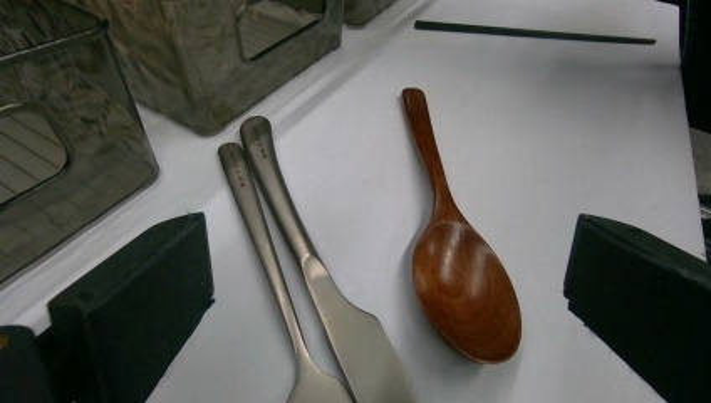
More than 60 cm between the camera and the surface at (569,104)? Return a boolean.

False

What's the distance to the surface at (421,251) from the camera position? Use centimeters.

15.9 cm.

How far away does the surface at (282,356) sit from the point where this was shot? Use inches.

5.3 in.

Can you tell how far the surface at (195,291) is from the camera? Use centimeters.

7.8 cm.

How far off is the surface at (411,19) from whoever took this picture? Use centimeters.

34.5 cm.

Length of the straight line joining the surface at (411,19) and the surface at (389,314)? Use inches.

11.6 in.

